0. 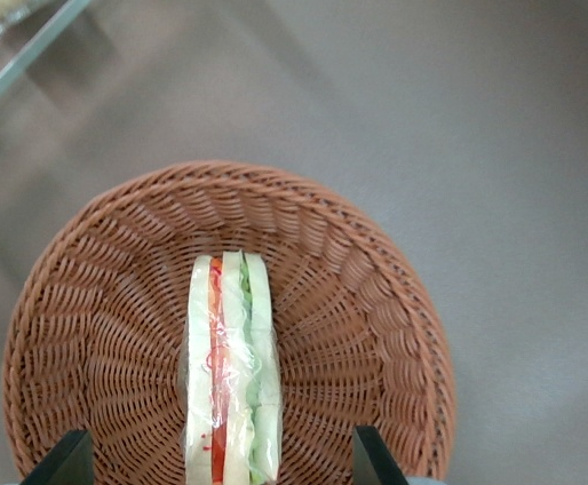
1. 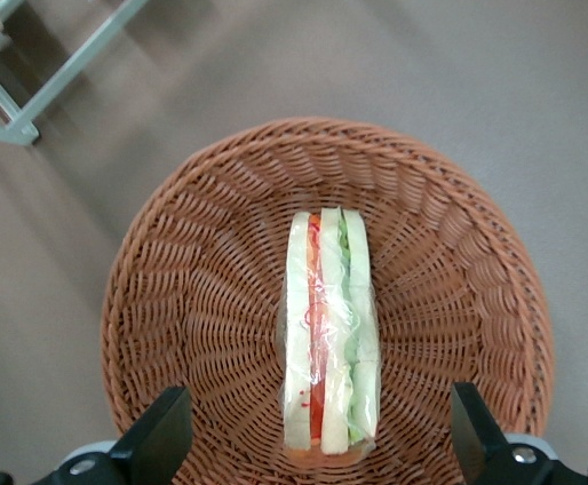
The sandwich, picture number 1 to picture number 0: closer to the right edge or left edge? left edge
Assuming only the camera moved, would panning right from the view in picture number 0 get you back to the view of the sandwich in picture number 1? no
